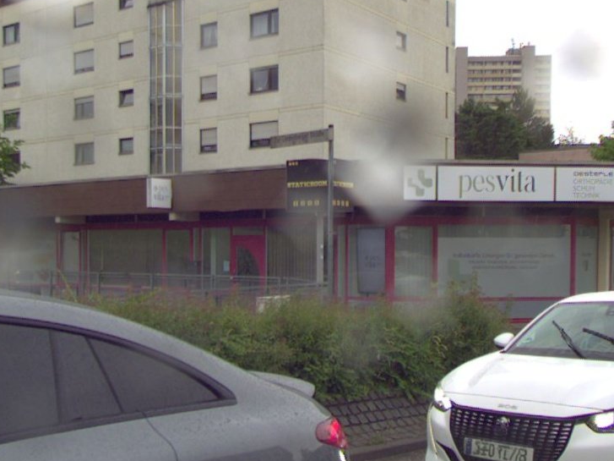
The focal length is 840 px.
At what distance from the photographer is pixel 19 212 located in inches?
1110

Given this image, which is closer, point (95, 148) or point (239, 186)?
point (239, 186)

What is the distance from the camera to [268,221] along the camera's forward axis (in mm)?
23903

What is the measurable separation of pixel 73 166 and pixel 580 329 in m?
46.6

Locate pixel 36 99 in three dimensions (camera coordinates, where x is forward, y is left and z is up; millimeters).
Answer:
(52743, 17317, 8065)

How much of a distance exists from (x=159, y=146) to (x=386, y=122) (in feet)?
40.8

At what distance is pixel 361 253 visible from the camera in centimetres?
2257

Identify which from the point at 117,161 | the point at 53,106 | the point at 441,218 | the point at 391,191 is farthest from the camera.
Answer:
the point at 53,106

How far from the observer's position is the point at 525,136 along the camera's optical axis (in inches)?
2850

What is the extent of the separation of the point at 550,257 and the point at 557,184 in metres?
2.21

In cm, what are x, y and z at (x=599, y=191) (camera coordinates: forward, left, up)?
(2154, -713, 89)

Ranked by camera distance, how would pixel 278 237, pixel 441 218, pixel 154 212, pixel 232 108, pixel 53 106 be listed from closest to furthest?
pixel 441 218 → pixel 278 237 → pixel 154 212 → pixel 232 108 → pixel 53 106

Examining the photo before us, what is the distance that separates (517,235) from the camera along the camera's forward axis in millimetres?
22508

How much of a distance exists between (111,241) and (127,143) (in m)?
21.9

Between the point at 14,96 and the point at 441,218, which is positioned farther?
the point at 14,96

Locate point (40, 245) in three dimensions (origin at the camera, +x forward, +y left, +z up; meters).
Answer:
(29.48, 9.63, -0.52)

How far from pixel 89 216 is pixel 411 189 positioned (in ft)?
40.2

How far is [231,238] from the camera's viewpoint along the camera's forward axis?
2454cm

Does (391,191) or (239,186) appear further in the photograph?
(239,186)

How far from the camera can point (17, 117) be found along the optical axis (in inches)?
1774

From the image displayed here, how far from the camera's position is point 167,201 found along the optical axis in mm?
24017

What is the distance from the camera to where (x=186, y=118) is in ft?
150

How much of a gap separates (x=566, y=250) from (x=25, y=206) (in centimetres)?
1723
